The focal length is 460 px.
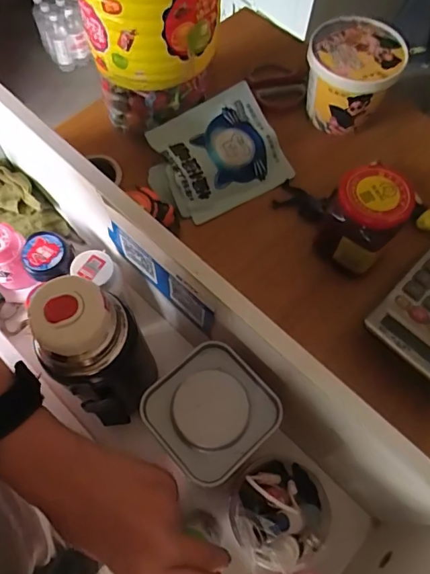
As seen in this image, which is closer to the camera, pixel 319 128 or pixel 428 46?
pixel 319 128

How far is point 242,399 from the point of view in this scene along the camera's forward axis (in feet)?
1.074

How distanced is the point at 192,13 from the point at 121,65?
0.089m

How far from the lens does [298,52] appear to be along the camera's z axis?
2.142 ft

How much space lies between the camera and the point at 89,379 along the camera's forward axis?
0.335 metres

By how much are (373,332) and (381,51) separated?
0.325m

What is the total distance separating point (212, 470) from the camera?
0.328m

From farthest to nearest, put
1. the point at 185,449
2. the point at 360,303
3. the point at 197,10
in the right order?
the point at 360,303 > the point at 197,10 > the point at 185,449

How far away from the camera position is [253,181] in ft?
1.794

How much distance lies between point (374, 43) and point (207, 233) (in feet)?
0.950

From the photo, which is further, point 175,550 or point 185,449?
point 185,449

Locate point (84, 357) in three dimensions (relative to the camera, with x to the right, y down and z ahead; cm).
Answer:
(-9.0, 4.9, 31.6)

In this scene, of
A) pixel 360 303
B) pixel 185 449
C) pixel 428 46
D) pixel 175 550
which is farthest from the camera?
pixel 428 46

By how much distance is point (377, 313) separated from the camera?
1.448ft

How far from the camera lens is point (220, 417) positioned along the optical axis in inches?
12.84

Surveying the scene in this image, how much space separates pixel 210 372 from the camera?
1.106ft

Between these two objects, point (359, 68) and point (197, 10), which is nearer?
point (197, 10)

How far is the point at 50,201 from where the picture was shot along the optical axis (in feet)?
1.748

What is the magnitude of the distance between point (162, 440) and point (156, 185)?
296 mm

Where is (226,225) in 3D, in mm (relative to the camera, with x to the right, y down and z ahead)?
(14, -72, 535)

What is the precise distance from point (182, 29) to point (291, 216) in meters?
0.222

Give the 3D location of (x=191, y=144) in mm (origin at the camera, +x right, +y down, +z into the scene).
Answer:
(-27, -163, 523)

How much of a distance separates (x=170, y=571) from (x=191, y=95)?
46.4 centimetres
